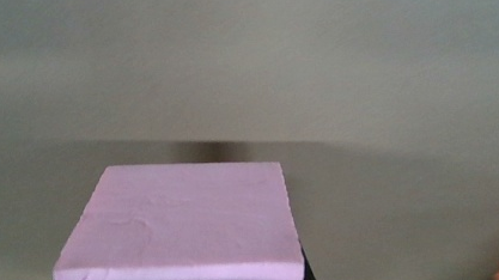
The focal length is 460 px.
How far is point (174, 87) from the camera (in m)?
0.198
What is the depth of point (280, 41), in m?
0.189
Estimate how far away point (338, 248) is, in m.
0.212
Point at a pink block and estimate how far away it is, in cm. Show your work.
Position in the image: (180, 265)
Edges: (55, 267), (303, 267)
Size in pixels = 303 − 55 = 248 px
Physical size ≈ 6.1 cm
Depth = focal length × physical size ÷ size in pixels = 460 × 6.1 ÷ 248 = 11.3 cm
